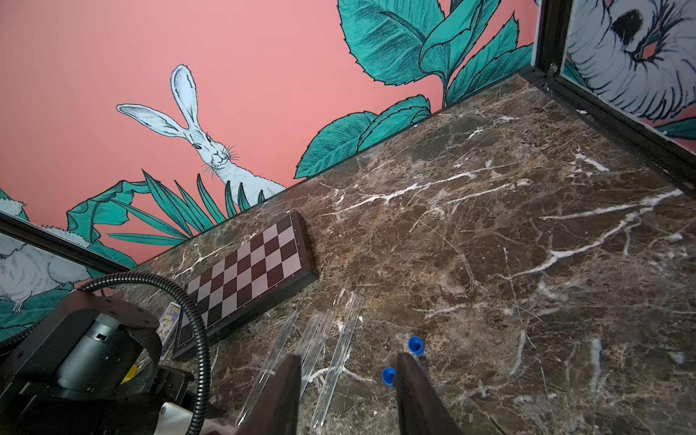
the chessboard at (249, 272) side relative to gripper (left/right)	left
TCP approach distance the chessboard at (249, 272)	291 mm
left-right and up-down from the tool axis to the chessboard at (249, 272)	174 mm left, 179 mm down
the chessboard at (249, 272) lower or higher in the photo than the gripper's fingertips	higher
